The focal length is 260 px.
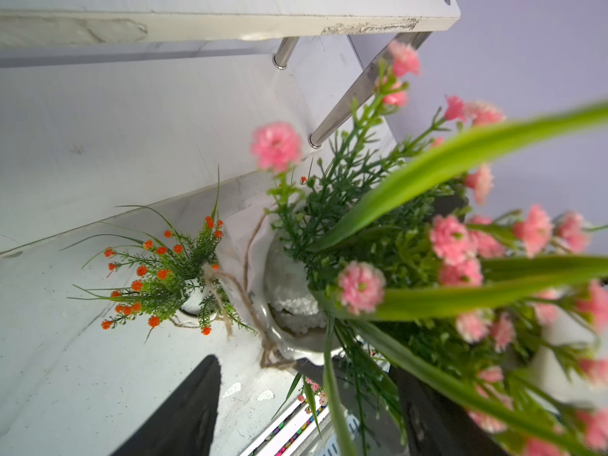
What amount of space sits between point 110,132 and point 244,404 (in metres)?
0.421

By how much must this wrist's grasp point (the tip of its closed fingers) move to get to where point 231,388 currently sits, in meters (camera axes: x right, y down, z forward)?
(-0.116, 0.187, 0.315)

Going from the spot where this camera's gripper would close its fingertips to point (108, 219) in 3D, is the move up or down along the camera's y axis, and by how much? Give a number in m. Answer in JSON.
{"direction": "up", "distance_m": 0.060}

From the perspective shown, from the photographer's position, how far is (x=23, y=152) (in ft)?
1.014

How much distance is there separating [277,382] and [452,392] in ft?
1.430

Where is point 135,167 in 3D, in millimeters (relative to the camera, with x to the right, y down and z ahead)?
(-228, -77, 356)

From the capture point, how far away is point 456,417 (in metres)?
0.066

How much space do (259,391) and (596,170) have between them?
2.409 ft

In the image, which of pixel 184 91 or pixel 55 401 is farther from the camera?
pixel 184 91

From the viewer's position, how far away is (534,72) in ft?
1.590

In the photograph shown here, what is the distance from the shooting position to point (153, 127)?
14.82 inches

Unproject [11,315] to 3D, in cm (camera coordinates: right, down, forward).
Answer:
(-35.3, 10.0, 32.5)

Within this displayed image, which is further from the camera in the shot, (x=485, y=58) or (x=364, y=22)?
(x=485, y=58)

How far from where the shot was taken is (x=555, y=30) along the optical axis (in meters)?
0.444

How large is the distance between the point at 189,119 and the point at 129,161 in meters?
0.105

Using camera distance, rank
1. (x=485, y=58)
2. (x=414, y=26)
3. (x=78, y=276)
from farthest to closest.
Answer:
(x=485, y=58), (x=78, y=276), (x=414, y=26)

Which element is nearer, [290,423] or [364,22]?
[364,22]

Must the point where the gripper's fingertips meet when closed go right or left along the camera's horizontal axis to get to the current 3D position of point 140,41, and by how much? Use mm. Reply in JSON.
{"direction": "left", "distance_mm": 83}

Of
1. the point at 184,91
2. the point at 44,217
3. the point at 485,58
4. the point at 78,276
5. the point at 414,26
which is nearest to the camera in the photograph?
the point at 414,26

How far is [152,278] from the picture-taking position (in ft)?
0.865

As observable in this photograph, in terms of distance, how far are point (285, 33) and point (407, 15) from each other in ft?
0.414

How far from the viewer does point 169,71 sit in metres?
0.401

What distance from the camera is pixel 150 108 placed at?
380 millimetres

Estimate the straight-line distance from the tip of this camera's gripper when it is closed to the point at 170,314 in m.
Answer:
0.216

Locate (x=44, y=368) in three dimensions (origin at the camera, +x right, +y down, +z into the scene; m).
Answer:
(-0.317, 0.161, 0.328)

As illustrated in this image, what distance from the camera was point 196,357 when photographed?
399mm

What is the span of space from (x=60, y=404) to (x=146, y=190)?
10.47 inches
